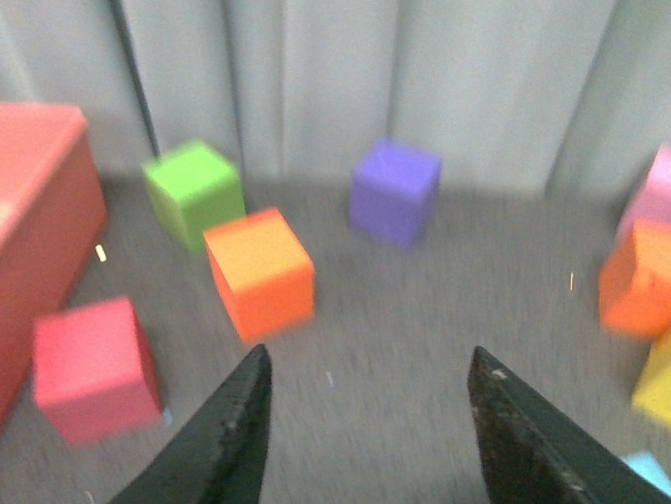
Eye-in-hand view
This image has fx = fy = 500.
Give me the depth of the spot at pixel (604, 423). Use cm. 34.7 centimetres
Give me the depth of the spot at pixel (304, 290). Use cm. 36.8 centimetres
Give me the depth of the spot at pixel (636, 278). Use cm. 36.6 centimetres
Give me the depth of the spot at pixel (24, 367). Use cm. 33.8 centimetres
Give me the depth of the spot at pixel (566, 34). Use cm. 40.2 centimetres
